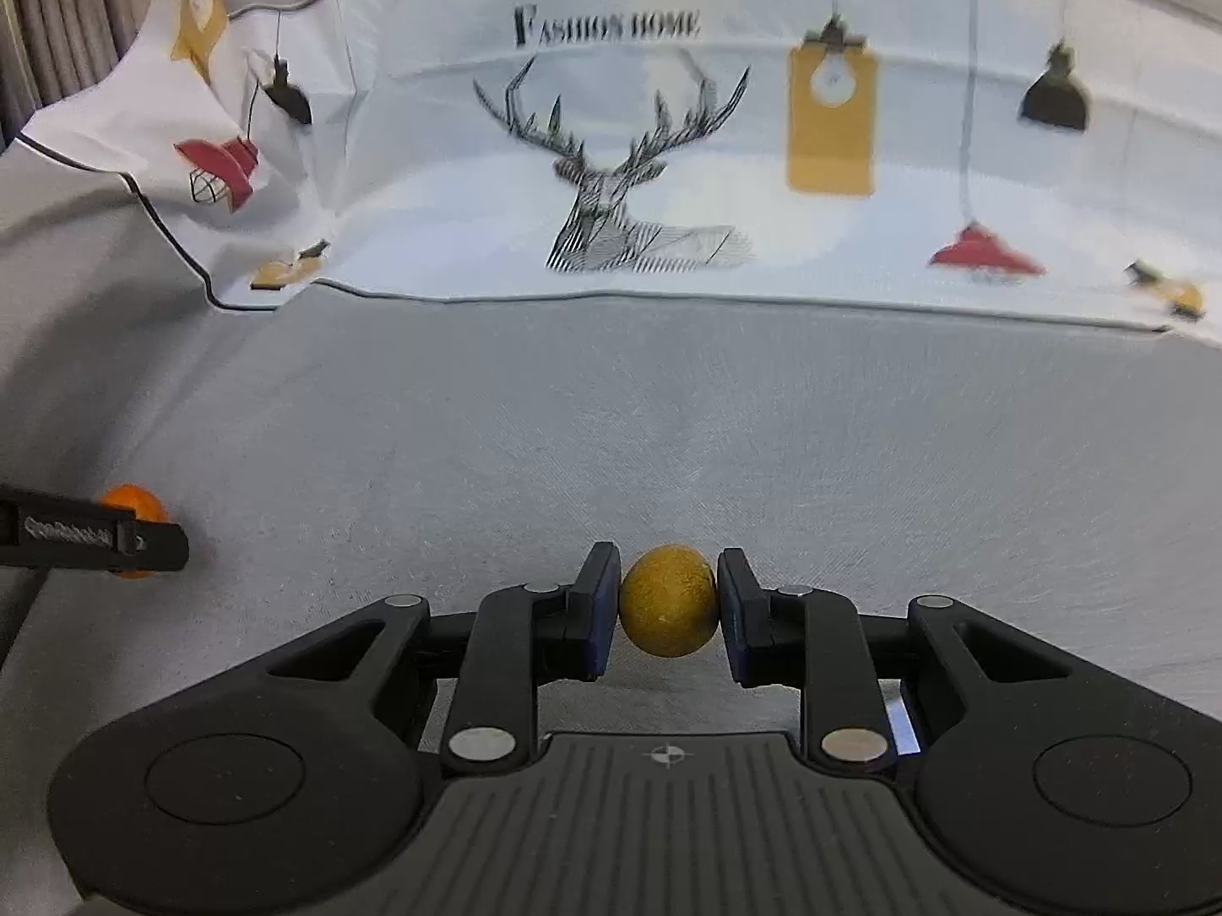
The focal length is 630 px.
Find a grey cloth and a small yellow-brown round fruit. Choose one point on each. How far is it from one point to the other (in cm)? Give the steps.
Grey cloth: pixel (1142, 501), depth ≈ 23.9 cm
Small yellow-brown round fruit: pixel (668, 599), depth ≈ 12.5 cm
Difference across the image ≈ 22.6 cm
Depth difference = 23.9 - 12.5 = 11.4 cm
Total distance = sqrt(difference across the image^2 + depth difference^2) = sqrt(22.6^2 + 11.4^2) = 25.3 cm
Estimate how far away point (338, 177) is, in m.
0.445
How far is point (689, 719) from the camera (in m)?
0.199
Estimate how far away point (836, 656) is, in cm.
7.8
